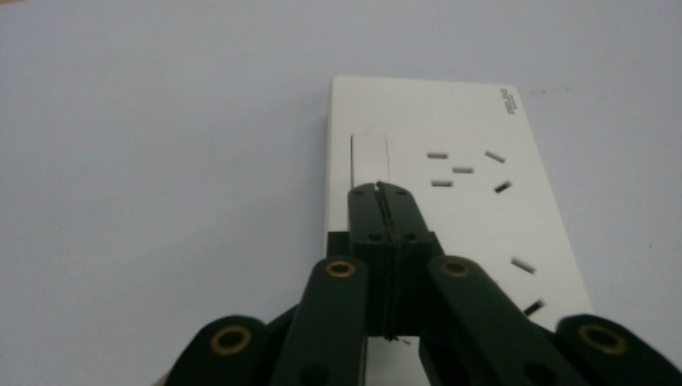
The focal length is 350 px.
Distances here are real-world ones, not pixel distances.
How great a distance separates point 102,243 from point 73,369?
44mm

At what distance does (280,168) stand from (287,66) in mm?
66

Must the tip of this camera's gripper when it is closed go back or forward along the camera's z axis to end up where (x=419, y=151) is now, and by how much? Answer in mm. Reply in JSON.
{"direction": "forward", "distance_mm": 23}

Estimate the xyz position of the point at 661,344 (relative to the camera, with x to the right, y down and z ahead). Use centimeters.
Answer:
(12.0, 5.7, 13.0)

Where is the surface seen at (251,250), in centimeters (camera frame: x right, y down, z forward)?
(-3.6, 2.3, 13.8)

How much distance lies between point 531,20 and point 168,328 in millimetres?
266

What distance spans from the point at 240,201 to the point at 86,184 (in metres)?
0.07

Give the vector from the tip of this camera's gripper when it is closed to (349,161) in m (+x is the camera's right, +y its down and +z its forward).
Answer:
(-0.006, -0.019, 0.019)

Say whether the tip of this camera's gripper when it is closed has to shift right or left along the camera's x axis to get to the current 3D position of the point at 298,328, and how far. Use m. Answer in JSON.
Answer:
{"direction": "left", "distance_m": 0.017}

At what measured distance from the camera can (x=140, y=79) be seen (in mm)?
179

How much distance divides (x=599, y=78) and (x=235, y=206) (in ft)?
0.71

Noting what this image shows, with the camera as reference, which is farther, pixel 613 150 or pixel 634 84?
pixel 634 84

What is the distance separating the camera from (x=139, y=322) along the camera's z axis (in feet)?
0.40

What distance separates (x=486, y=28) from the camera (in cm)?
21.8

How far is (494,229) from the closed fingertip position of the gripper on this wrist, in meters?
0.04

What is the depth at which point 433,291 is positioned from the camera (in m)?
0.07

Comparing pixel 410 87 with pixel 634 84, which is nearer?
pixel 410 87

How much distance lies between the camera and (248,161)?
0.16 metres

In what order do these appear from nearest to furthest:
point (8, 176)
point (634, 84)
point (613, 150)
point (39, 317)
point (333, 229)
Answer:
point (333, 229) → point (39, 317) → point (8, 176) → point (613, 150) → point (634, 84)

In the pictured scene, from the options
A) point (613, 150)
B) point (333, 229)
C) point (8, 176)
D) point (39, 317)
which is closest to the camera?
point (333, 229)

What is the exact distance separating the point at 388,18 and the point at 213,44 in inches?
4.19

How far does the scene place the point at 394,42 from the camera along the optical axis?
0.21m

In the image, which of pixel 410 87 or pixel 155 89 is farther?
pixel 155 89

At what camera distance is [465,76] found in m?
0.20

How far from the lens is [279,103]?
0.579 ft

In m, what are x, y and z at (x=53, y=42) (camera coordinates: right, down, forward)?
(-0.156, -0.082, 0.188)

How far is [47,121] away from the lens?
0.532 ft
